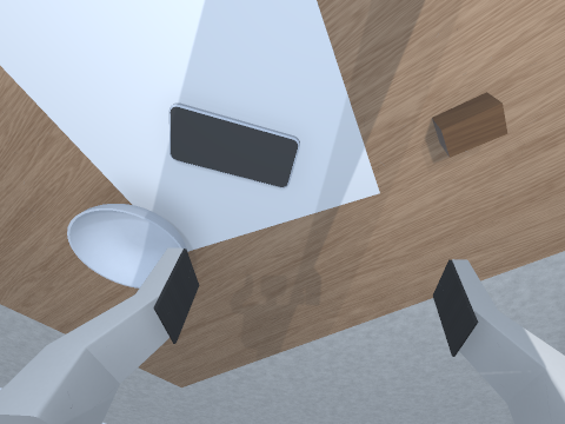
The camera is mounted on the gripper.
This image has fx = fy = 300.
(1) does the bowl at column 121, row 242 fall within 190 millimeters of gripper tips
Return a boolean.
Solution: false
(2) How much more must the gripper move forward for its fingers to be level with the block at column 470, row 124 (millimeters)?
Solution: Around 215 millimeters forward.
(3) How big is the gap between the gripper tips and the phone at column 231, row 146 (millimeters)?
Solution: Looks like 270 millimeters.
(4) how far do I still have to push forward to be even with point column 226, row 192
Use millimeters.
Solution: Looks like 244 millimeters.
(5) Does reaching the block at column 470, row 124 mean moving the hand left or right?
Solution: Right, judging by the image.
(6) You're trying to reach point column 404, row 152. Move left or right?
Solution: That's right.
(7) Ignoring left-right and up-down, how far ahead of the fingers along the tool axis is point column 404, row 152 (millimeters)?
Solution: I'd say 248 millimeters.
(8) Looking at the image, how far left or right of the fingertips is point column 226, row 192 (millimeters)?
Solution: Best guess: 125 millimeters to the left.
